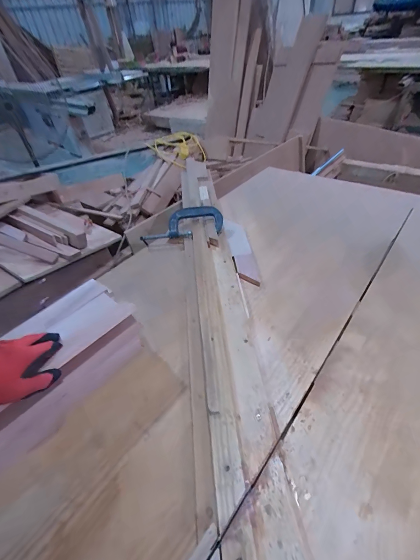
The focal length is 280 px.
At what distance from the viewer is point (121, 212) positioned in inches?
54.99

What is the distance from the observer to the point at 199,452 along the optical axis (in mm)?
443

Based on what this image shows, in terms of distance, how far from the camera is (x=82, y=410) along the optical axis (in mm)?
491

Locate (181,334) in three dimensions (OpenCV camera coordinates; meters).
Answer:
(-0.063, 0.118, 0.604)

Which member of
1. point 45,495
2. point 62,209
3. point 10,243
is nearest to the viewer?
point 45,495

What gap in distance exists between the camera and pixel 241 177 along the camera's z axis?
166.8cm

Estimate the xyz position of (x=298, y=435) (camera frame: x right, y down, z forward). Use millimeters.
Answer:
(145, 255, 453)

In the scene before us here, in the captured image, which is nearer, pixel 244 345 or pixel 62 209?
pixel 244 345

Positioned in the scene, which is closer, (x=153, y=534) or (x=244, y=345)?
(x=153, y=534)

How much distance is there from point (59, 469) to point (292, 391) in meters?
0.409

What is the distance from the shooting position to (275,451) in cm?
41.9

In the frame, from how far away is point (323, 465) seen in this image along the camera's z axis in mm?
418

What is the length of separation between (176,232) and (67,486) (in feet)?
2.195

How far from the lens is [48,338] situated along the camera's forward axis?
48.3 centimetres

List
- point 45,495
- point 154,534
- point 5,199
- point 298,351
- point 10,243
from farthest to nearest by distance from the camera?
point 5,199 → point 10,243 → point 298,351 → point 45,495 → point 154,534

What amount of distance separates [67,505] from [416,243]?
1135mm

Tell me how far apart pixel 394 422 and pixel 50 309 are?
687mm

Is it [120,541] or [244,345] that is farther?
[244,345]

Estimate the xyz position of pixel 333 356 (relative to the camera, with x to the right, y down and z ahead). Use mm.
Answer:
(248, 154, 553)

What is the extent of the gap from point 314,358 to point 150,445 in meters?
0.342

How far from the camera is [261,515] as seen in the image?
1.195 ft

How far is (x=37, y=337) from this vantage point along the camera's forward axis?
0.463m

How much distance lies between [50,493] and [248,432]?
0.315 m
